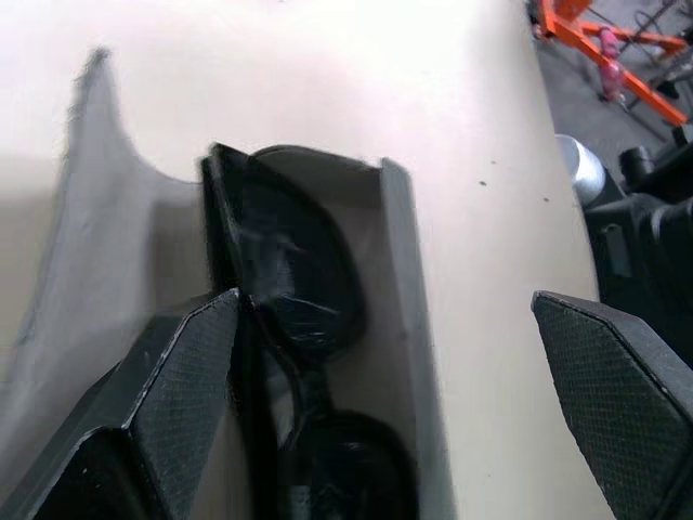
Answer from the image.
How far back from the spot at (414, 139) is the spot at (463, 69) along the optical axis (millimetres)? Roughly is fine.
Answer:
38
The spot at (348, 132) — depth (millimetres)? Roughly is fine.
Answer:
169
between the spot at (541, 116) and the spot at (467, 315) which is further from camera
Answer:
spot at (541, 116)
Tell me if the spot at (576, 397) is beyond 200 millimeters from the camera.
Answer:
No.
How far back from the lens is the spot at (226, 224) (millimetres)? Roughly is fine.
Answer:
106
